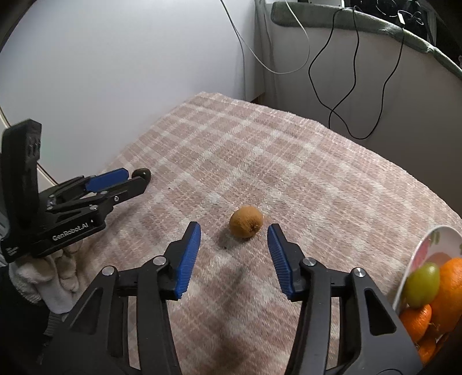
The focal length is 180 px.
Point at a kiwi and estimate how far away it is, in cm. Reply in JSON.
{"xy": [246, 221], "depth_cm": 13.9}
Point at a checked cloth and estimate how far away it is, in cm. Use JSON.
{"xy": [289, 161], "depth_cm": 19.1}
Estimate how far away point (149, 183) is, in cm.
20.5
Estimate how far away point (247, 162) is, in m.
0.200
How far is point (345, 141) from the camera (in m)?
0.199
